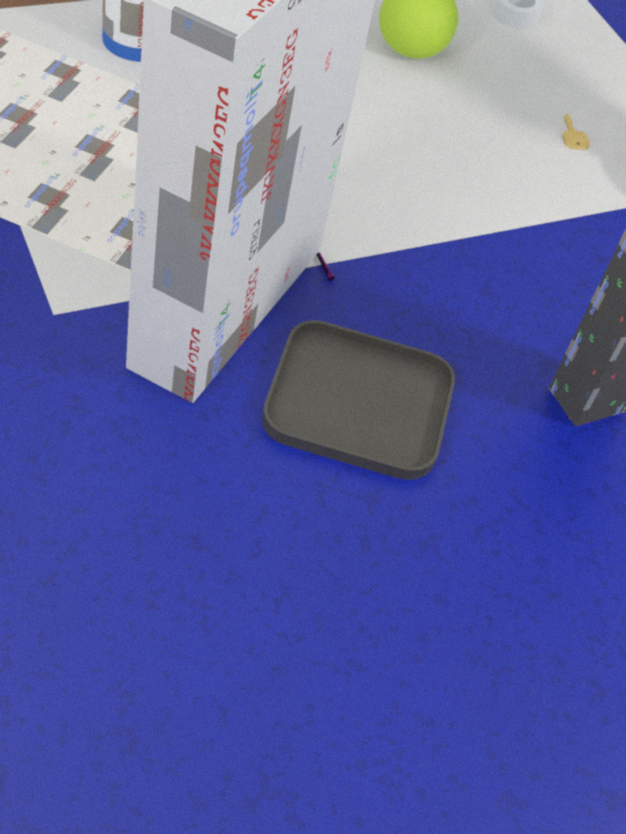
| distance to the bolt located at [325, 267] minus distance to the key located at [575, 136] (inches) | -6.3 |
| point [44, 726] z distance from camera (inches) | 27.0 |
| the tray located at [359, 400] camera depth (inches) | 34.3 |
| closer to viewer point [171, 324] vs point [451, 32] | point [171, 324] |
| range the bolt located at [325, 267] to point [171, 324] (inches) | 7.5 |
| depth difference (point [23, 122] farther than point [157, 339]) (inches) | 7.5 |
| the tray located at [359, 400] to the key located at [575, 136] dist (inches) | 15.9 |
